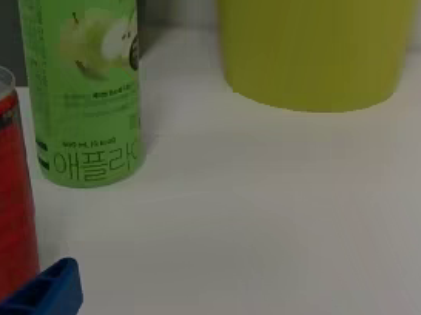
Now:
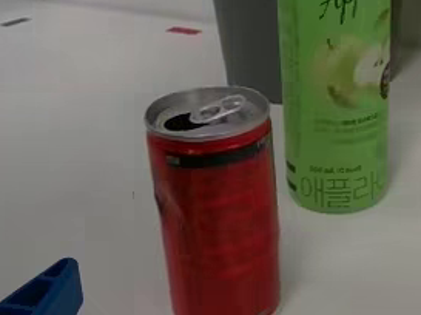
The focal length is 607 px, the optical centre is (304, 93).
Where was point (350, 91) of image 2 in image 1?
[99, 64]
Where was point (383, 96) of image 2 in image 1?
[133, 68]
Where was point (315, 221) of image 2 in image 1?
[71, 197]
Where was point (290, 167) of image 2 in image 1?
[41, 145]
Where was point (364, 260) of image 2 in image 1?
[124, 226]
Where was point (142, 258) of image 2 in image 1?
out of view
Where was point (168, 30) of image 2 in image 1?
out of view
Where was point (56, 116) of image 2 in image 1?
out of view
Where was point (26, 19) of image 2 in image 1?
out of view
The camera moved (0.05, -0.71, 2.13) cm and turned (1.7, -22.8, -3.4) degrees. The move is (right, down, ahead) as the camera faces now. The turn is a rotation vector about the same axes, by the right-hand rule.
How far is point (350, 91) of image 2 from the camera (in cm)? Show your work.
Same point in image 1: (99, 64)
Lens distortion: small
Corrected for the turn = (99, 64) rotated by (-1.7, 22.8, 3.4) degrees = (349, 79)
Parallax in y = 79 − 91 = -12 px
Pixels from centre = 79 − 93 = -14 px
Depth = (focal length × move down − pixels from centre × move ahead) / parallax = (607 × (-0.71) − (-14) × 2.13) / (-12) = (-430.97 − (-29.82)) / (-12) = -401.15 / (-12) = 33.4 cm
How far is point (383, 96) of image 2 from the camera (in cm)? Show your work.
Same point in image 1: (133, 68)
Lens distortion: small
Corrected for the turn = (133, 68) rotated by (-1.7, 22.8, 3.4) degrees = (380, 84)
Parallax in y = 84 − 96 = -12 px
Pixels from centre = 84 − 93 = -9 px
Depth = (focal length × move down − pixels from centre × move ahead) / parallax = (607 × (-0.71) − (-9) × 2.13) / (-12) = (-430.97 − (-19.17)) / (-12) = -411.8 / (-12) = 34.3 cm
